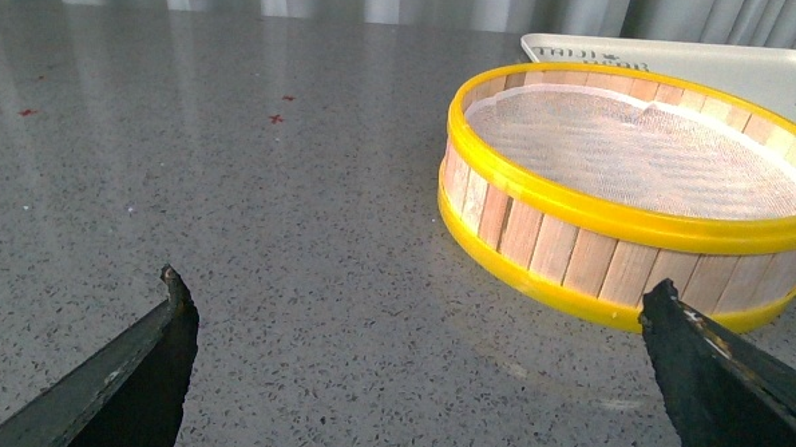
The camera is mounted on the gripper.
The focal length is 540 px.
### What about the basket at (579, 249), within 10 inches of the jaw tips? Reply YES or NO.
YES

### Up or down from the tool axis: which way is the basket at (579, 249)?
down

